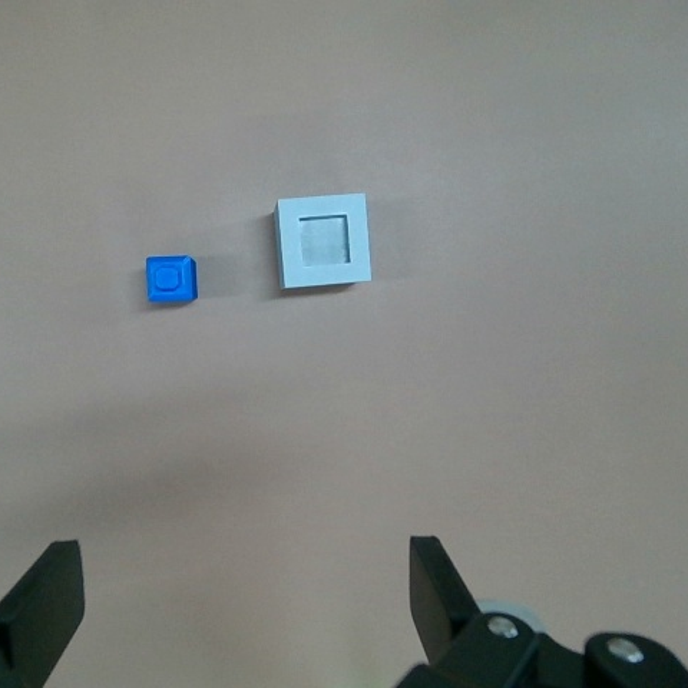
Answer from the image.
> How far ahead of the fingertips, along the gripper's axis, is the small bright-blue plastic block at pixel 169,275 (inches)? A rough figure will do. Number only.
17
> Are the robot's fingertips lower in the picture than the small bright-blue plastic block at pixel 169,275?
yes
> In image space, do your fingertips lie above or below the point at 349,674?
above
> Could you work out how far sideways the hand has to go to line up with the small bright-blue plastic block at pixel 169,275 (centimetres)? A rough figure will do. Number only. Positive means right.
-11
